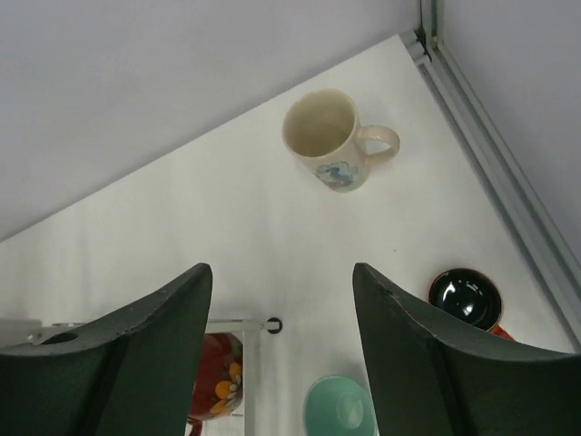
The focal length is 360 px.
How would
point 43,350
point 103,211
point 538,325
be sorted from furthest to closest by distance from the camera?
point 103,211 > point 538,325 > point 43,350

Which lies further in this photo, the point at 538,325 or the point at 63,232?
the point at 63,232

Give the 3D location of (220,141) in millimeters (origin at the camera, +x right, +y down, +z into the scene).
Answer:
(-129, -146, 651)

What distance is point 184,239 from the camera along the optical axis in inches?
24.44

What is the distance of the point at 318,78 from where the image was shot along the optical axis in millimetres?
606

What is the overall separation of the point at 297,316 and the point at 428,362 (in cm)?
45.2

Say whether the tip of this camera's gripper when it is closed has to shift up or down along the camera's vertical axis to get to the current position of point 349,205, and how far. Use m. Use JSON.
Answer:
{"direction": "up", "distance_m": 0.043}

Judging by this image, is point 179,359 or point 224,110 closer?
point 179,359

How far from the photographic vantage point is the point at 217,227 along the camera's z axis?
0.60m

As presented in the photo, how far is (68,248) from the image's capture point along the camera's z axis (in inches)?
28.65

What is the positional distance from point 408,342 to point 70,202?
2.759 feet

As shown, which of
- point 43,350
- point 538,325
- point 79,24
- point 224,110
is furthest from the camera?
point 224,110

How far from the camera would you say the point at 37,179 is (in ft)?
2.18

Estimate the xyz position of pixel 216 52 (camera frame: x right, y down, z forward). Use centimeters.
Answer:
(-11.0, -25.1, 52.7)

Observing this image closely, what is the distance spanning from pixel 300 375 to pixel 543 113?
1.410 ft

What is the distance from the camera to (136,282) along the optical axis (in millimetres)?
636

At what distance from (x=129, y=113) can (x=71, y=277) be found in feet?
1.16

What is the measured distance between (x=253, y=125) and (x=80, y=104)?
0.897 feet

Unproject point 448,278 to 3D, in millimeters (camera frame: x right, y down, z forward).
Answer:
(178, 64, 399)

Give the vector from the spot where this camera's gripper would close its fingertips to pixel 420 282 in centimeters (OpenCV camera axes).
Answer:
(17.2, 5.9, 31.0)

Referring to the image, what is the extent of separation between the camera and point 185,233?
623 mm

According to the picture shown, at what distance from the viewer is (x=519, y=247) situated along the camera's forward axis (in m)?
0.43

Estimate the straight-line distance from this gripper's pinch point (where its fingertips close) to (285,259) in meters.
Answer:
0.39

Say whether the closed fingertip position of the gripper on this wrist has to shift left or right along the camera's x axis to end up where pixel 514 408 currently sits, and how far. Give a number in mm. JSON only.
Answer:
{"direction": "right", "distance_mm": 35}

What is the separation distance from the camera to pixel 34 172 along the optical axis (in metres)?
0.65

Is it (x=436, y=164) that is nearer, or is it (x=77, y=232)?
(x=436, y=164)

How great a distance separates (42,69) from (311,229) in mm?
430
